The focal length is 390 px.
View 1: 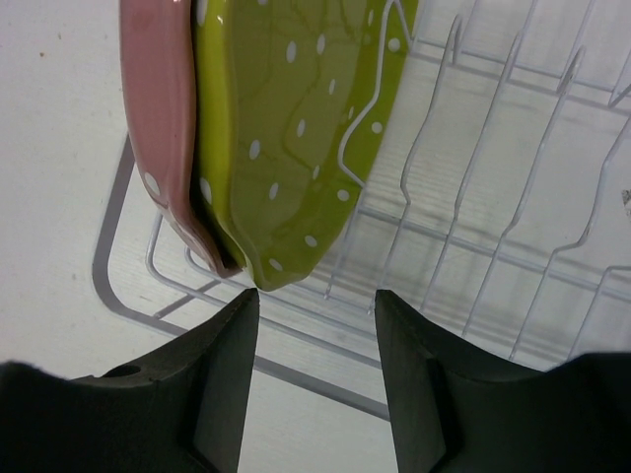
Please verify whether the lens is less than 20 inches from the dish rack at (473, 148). yes
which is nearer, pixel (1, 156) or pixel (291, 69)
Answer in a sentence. Comparing how far pixel (1, 156) and pixel (291, 69) are from the camera, the nearer is pixel (291, 69).
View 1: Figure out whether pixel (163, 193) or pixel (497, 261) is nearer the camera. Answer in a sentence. Between pixel (163, 193) and pixel (497, 261), the nearer to the camera turns out to be pixel (163, 193).
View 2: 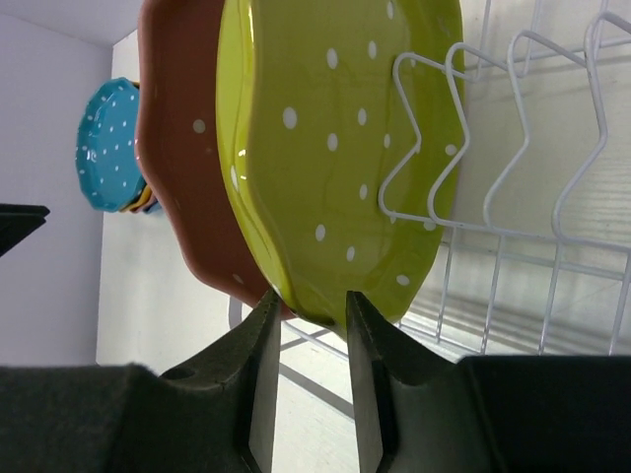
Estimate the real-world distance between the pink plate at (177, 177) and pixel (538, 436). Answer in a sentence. Going straight from the pink plate at (177, 177) to pixel (538, 436) covers 5.9 inches.
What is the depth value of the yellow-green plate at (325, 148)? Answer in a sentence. The distance between the camera and the yellow-green plate at (325, 148) comes out to 6.3 inches.
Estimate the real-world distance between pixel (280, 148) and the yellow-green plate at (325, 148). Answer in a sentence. Taking depth into account, pixel (280, 148) and the yellow-green plate at (325, 148) are 1.0 inches apart.
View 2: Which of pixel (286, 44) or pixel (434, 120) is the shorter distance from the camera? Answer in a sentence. Looking at pixel (286, 44) and pixel (434, 120), the camera sits closer to pixel (286, 44).
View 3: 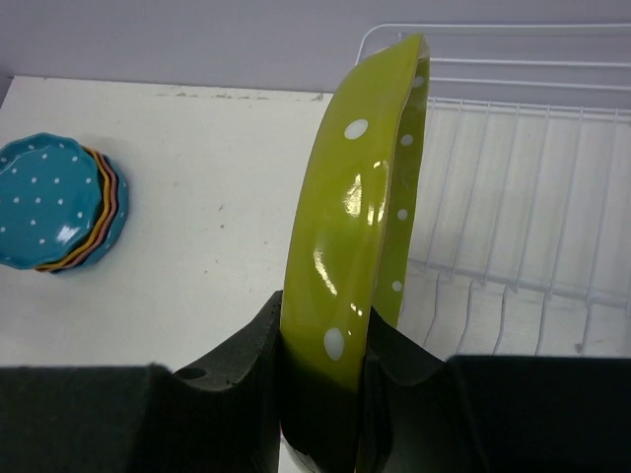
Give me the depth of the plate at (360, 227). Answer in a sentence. Looking through the camera, the plate at (360, 227) is about 3.7 inches away.
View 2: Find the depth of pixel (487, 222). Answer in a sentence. The depth of pixel (487, 222) is 9.5 inches.
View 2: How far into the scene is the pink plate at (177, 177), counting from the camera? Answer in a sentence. The pink plate at (177, 177) is at a depth of 6.1 inches.
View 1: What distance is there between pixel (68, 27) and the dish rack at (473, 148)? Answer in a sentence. The actual distance between pixel (68, 27) and the dish rack at (473, 148) is close to 12.3 inches.
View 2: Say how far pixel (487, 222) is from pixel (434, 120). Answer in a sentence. distance from pixel (487, 222) to pixel (434, 120) is roughly 2.8 inches
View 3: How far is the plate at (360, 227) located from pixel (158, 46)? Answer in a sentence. From the plate at (360, 227) to pixel (158, 46) it is 21.7 inches.
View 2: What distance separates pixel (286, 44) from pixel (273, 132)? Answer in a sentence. Pixel (273, 132) lies at a distance from pixel (286, 44) of about 1.2 inches.
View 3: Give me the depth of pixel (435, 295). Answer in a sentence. The camera is separated from pixel (435, 295) by 16.3 inches.
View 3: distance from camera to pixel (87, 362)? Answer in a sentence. Seen from the camera, pixel (87, 362) lies at a depth of 21.0 inches.
